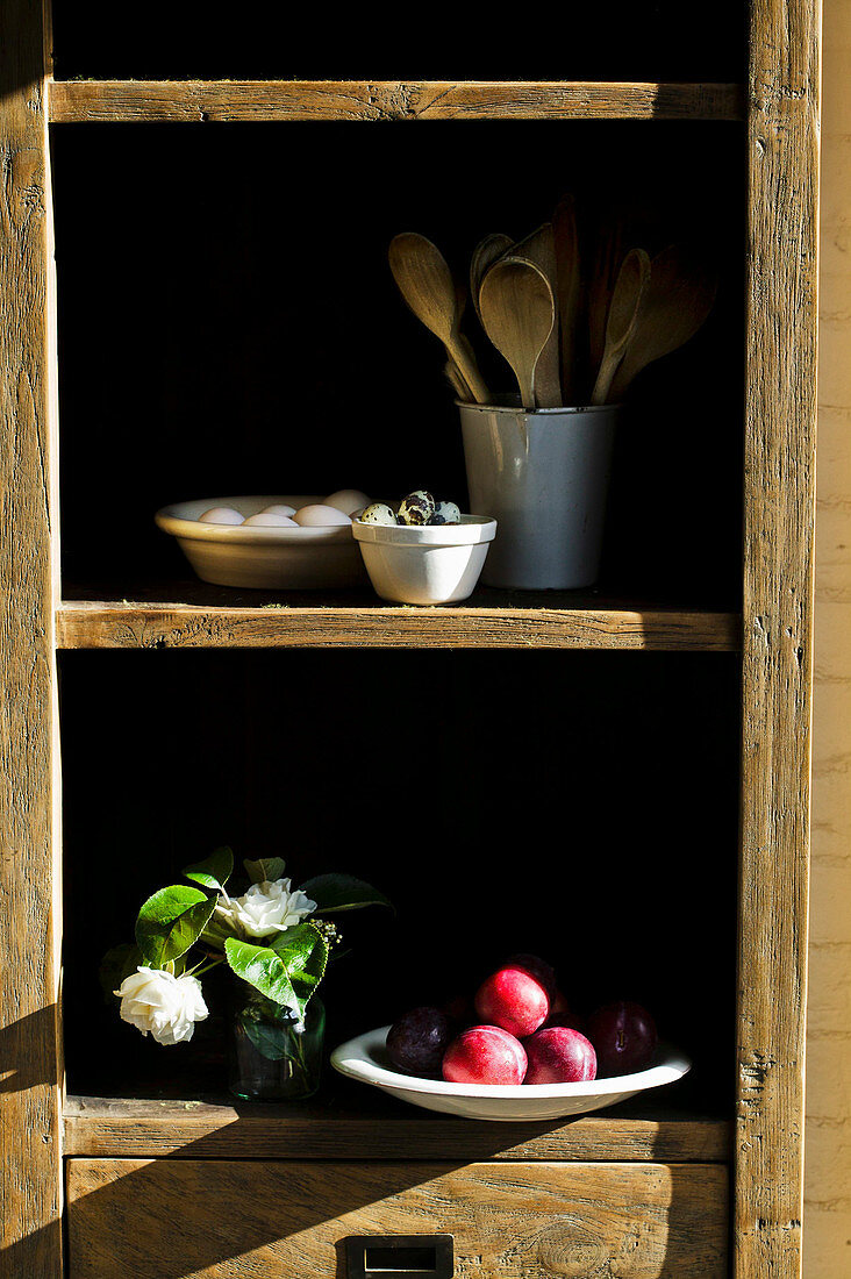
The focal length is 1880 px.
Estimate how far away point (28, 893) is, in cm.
130.9
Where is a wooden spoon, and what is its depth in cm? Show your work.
Position in the image: (566, 291)
Edges: (566, 195), (569, 404)
Size in pixels = sqrt((569 - 566)^2 + (404 - 195)^2) = 209 px
Actual size: about 15.6 cm
Depth = focal length * actual size / size in pixels = 1880 * 15.6 / 209 = 140.3 cm
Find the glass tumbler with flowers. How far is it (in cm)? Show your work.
Position in the image: (254, 960)
Edges: (115, 948), (317, 986)
Size in pixels = sqrt((317 - 115)^2 + (986 - 948)^2) = 206 px
Actual size: about 14.9 cm
Depth = focal length * actual size / size in pixels = 1880 * 14.9 / 206 = 136.0 cm
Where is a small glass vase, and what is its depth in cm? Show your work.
Position in the image: (274, 1049)
Edges: (249, 987), (287, 1100)
Size in pixels = sqrt((287 - 249)^2 + (1100 - 987)^2) = 119 px
Actual size: about 8.7 cm
Depth = focal length * actual size / size in pixels = 1880 * 8.7 / 119 = 137.4 cm
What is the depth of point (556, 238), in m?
1.420
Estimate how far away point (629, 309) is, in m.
1.376
